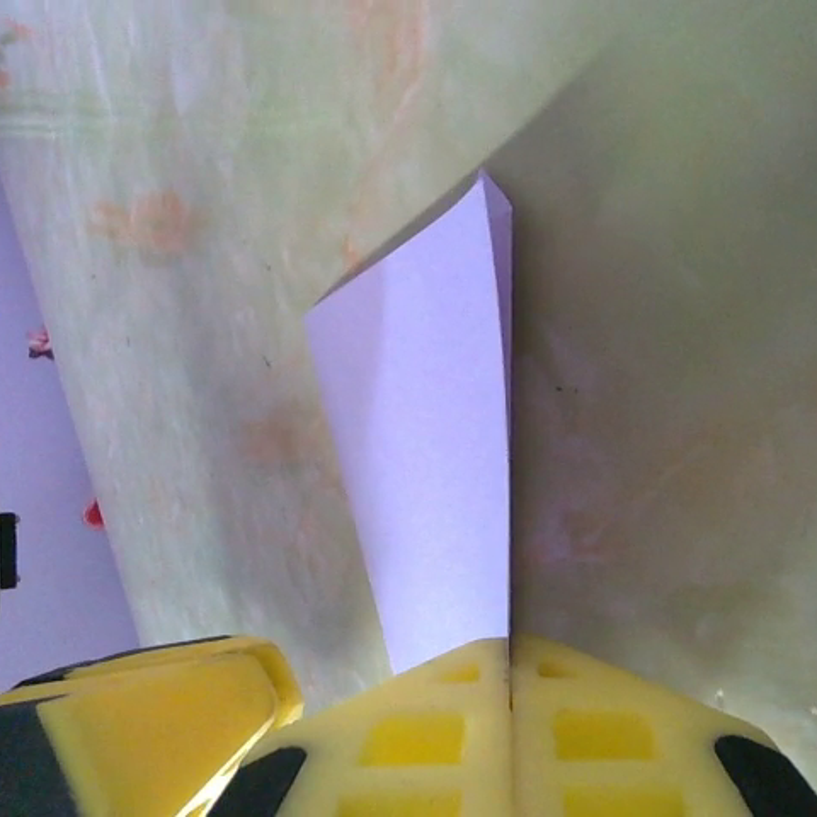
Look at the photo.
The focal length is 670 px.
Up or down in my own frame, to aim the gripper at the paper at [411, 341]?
up

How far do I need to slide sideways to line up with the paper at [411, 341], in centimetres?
1.9 cm left

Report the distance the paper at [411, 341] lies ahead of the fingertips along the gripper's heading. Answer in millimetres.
around 58 mm

